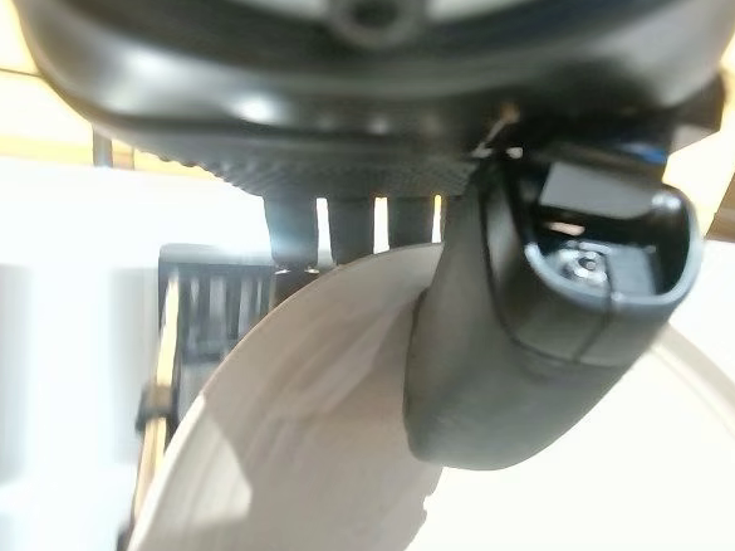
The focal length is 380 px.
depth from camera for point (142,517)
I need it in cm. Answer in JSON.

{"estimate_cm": 8.4}

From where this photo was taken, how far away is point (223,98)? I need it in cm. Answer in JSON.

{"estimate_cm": 5.5}

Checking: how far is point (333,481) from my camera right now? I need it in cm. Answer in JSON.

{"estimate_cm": 10.3}

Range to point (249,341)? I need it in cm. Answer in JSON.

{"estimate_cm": 9.5}

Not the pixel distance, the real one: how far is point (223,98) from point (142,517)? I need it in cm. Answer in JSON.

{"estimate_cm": 8.7}

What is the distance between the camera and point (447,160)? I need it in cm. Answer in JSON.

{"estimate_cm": 6.5}

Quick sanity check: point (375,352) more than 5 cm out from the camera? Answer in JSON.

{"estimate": true}

